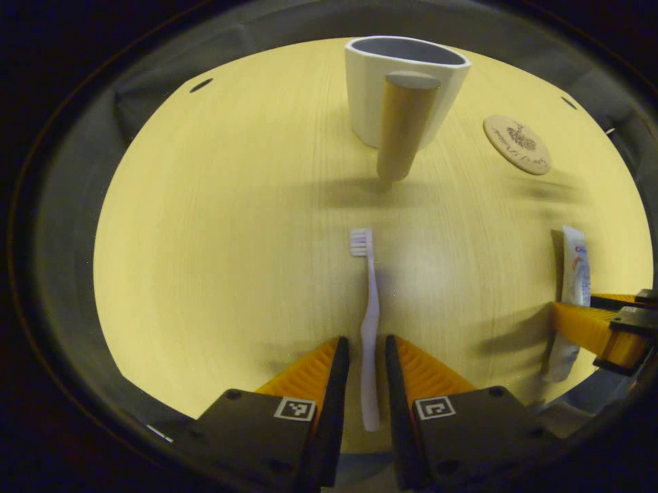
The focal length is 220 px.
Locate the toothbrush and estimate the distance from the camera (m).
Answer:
[369, 322], 0.135 m

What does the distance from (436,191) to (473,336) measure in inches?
5.22

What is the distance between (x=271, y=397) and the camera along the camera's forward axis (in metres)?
0.068

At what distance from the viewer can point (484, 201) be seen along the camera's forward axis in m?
0.144

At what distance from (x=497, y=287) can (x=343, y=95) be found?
261 millimetres

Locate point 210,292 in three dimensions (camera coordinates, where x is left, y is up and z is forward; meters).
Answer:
(0.101, -0.042, 0.162)

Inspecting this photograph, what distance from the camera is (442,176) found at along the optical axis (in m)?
0.154

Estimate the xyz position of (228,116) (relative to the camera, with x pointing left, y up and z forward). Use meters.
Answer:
(0.134, 0.185, 0.209)

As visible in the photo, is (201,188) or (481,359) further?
(201,188)

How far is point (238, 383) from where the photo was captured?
14.4 cm

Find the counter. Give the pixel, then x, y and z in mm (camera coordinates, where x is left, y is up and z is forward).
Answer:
(229, 239), at (82, 6, 168)

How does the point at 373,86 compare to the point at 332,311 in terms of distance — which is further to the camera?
the point at 332,311

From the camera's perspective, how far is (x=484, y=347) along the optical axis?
0.121 m

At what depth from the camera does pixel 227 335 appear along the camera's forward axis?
0.153 meters

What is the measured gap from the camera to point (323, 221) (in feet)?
0.521

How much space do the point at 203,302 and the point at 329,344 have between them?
11.4 cm

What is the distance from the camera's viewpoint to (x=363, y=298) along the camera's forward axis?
143 millimetres

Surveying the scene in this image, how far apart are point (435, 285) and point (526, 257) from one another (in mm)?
92

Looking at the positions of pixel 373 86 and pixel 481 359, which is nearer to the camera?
pixel 373 86

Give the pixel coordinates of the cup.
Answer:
(399, 89)
